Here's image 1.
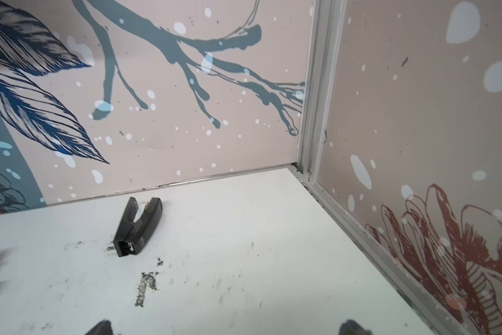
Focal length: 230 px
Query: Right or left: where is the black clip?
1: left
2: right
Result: 1: left
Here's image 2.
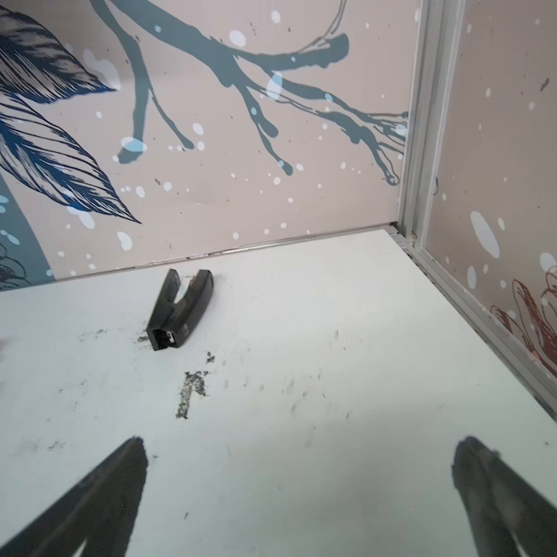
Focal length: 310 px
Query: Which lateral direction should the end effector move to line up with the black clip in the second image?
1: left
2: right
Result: 1: left
